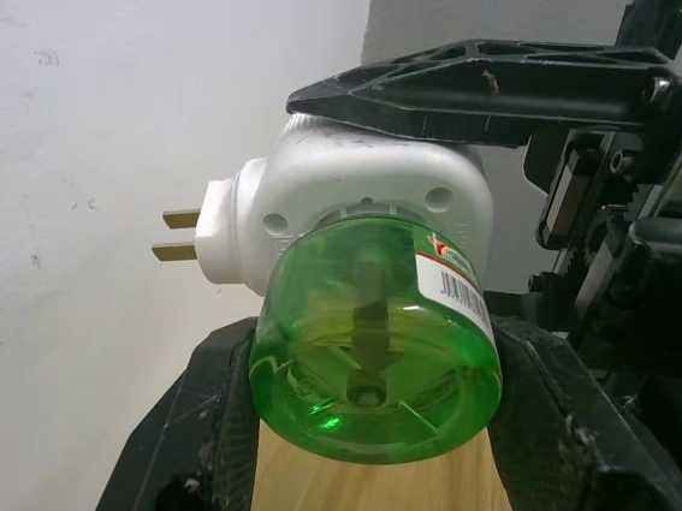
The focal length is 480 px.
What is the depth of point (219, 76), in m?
0.297
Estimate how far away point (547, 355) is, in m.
0.073
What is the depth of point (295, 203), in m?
0.094
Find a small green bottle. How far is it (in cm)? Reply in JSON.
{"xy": [373, 360], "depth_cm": 7.4}
